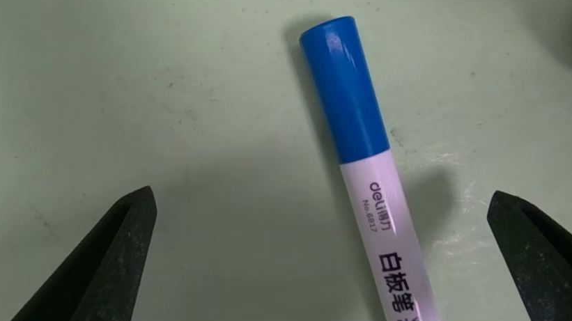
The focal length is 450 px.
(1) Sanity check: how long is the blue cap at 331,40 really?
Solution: ~38 mm
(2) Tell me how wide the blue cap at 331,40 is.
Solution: ~15 mm
